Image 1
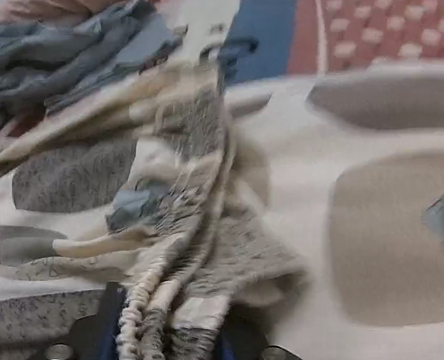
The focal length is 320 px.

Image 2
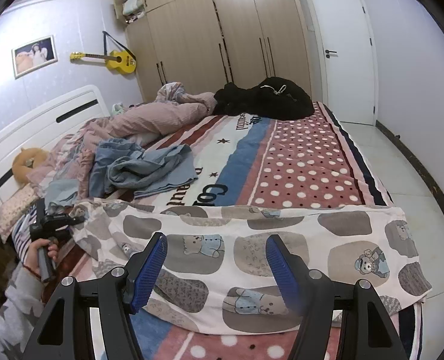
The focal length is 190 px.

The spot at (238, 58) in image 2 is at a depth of 1.62 metres.
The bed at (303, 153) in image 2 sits 0.50 metres from the camera.
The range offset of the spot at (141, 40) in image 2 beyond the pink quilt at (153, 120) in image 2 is 0.82 metres.
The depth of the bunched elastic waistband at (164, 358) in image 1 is 0.08 metres.
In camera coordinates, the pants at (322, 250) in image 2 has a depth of 0.23 metres.
